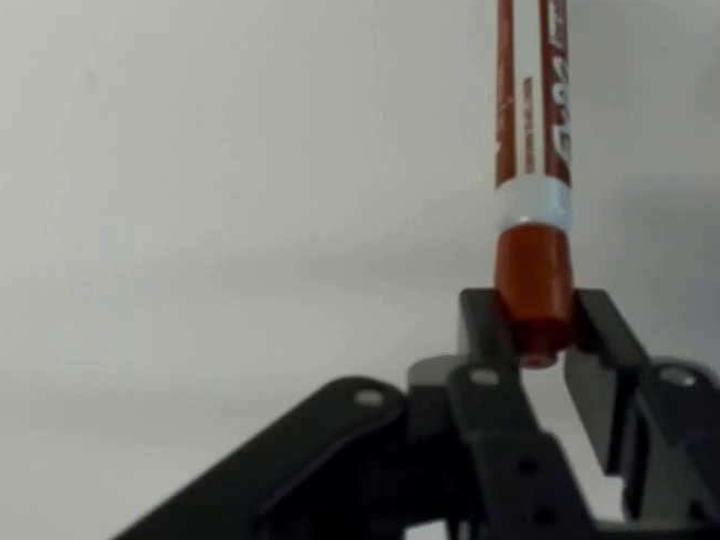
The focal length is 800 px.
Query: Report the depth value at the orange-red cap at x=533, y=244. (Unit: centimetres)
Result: I'd estimate 17 cm.
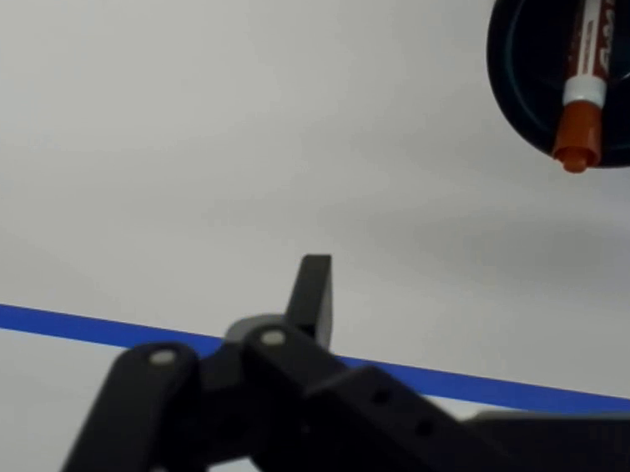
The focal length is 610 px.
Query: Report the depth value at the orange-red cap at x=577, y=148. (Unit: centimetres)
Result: I'd estimate 24 cm.
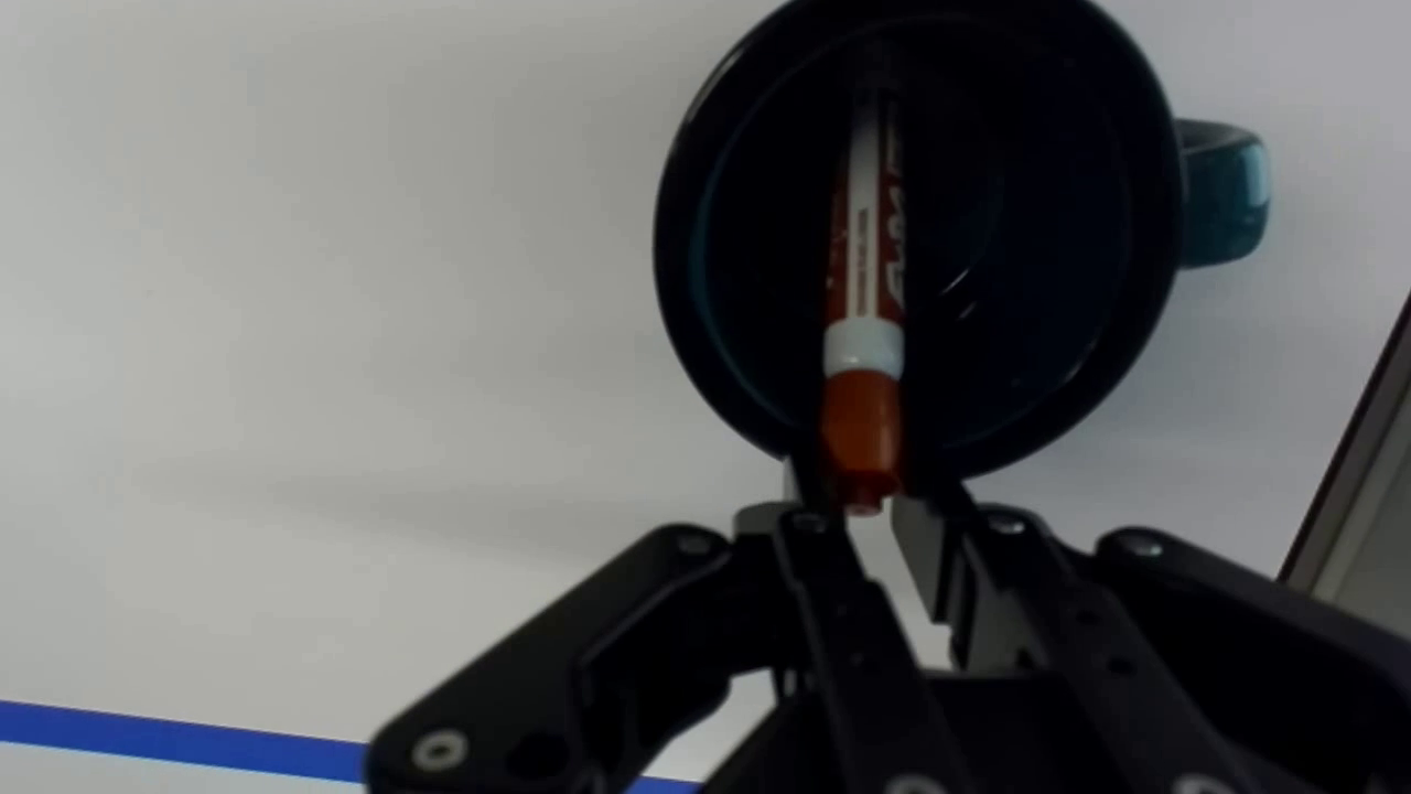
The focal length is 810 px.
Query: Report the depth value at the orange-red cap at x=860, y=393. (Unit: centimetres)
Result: I'd estimate 16 cm.
